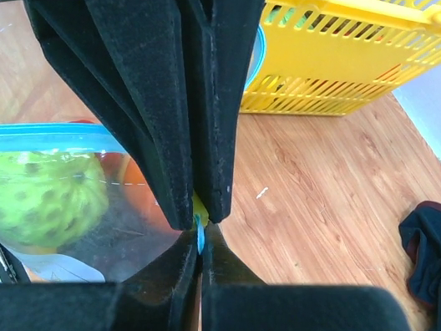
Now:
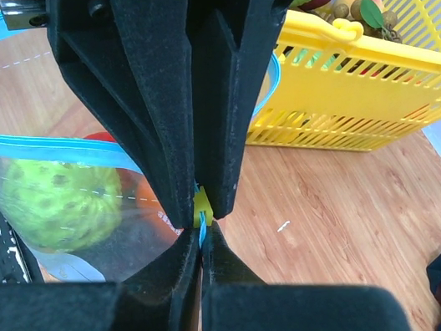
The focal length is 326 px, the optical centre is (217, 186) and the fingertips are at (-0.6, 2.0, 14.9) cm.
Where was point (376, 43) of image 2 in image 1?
out of view
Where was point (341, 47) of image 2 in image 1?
[314, 2]
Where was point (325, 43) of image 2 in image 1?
out of view
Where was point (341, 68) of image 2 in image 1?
[314, 26]
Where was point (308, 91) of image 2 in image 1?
[282, 53]
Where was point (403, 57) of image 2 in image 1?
[375, 13]
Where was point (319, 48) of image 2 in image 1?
[292, 4]
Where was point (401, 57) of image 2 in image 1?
[373, 13]
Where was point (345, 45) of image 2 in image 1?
[318, 0]
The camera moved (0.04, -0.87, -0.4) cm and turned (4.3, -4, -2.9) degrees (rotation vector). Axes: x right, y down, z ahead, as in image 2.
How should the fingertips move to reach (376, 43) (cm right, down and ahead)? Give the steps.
Match in image 1: out of view, so can't triangulate
Depth by eye ≈ 28.0 cm
Right of the camera ≈ 13.8 cm
Down from the camera ≈ -12.4 cm
From the fingertips = (right, down, depth) - fingertips = (13.8, -12.4, 28.0) - (-0.6, 2.0, 14.9) = (14.4, -14.4, 13.1) cm
Between the fingers? no
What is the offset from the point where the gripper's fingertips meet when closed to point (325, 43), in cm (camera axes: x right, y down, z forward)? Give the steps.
Match in image 1: out of view, so can't triangulate
Depth by eye ≈ 26.7 cm
Right of the camera = (x - centre x) × depth / focal length = (325 - 217) × 26.7 / 326 = 8.8 cm
Down from the camera = (y - centre y) × depth / focal length = (43 - 186) × 26.7 / 326 = -11.7 cm
From the fingertips = (right, down, depth) - fingertips = (8.8, -11.7, 26.7) - (-0.6, 2.0, 14.9) = (9.4, -13.7, 11.8) cm
Between the fingers? no
